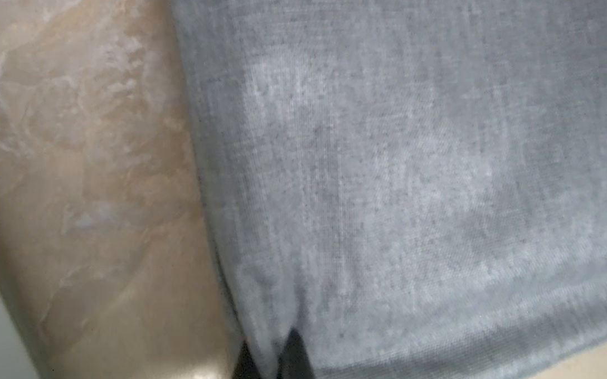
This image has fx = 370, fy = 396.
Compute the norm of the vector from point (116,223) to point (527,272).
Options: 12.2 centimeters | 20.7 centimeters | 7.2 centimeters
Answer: 12.2 centimeters
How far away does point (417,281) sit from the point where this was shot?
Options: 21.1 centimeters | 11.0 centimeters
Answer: 11.0 centimeters
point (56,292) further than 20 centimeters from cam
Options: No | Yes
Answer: No
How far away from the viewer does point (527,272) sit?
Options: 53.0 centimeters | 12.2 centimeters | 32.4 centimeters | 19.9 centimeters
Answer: 12.2 centimeters
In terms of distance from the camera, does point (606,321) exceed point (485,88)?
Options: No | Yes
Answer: Yes
